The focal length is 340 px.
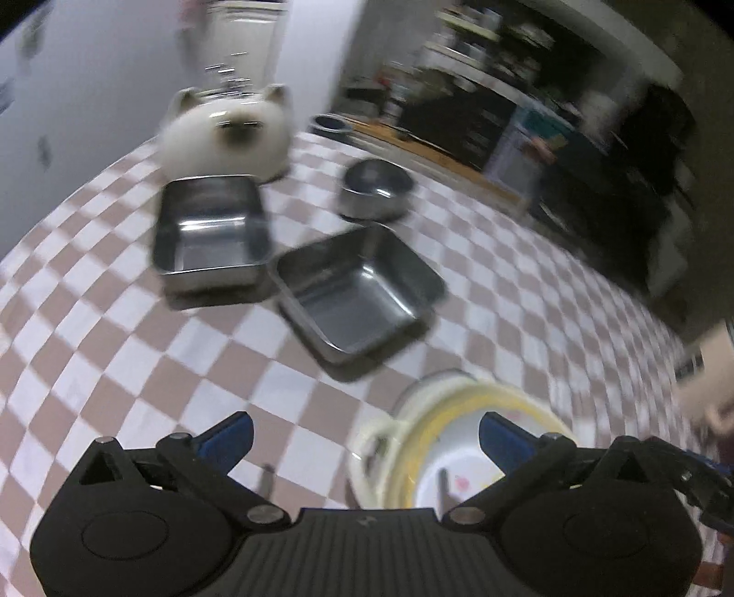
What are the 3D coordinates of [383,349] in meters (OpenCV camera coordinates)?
(0.015, 0.012, 0.283)

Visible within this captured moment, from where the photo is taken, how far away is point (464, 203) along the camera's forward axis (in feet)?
1.546

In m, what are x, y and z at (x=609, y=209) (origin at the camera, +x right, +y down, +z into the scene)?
(1.312, -0.678, 1.416)

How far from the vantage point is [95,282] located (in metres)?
0.230

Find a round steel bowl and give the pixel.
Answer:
(376, 188)

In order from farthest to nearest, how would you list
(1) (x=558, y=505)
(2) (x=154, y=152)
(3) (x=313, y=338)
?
1. (2) (x=154, y=152)
2. (3) (x=313, y=338)
3. (1) (x=558, y=505)

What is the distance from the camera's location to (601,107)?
1179mm

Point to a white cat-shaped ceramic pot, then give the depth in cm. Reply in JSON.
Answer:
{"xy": [227, 133], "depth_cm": 28.6}

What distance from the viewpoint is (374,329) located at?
0.292m

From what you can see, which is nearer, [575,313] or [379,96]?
[575,313]

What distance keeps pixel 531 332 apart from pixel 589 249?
1391mm

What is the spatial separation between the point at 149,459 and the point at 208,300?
0.661 feet

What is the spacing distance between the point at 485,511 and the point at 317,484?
169 millimetres

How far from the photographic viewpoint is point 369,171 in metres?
0.393

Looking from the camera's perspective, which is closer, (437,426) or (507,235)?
(437,426)

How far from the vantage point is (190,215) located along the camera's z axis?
29.2 cm

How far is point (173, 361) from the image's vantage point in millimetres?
221

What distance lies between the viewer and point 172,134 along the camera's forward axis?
0.886 feet

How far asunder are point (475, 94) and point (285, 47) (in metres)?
1.081
